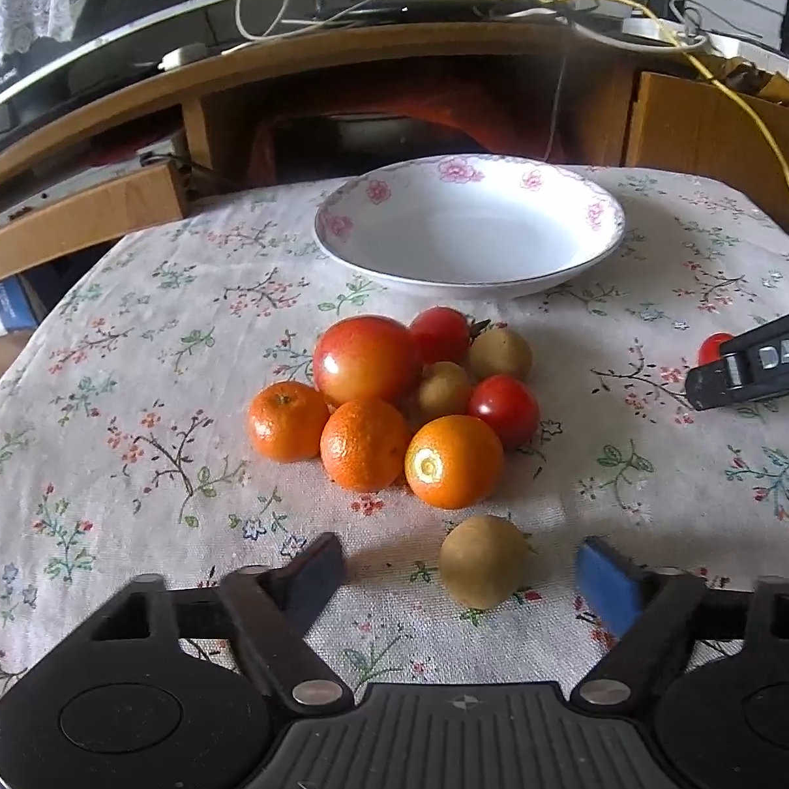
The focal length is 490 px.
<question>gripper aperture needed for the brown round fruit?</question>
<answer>The estimated width of the brown round fruit is 0.029 m.</answer>
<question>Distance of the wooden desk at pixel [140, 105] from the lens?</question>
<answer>From where the picture was taken, the wooden desk is about 0.270 m away.</answer>
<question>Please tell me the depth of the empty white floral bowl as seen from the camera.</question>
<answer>From the lens, the empty white floral bowl is about 0.265 m away.</answer>
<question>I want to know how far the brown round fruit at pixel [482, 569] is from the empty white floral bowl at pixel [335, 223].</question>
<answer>The empty white floral bowl lies at a distance from the brown round fruit of about 0.224 m.</answer>
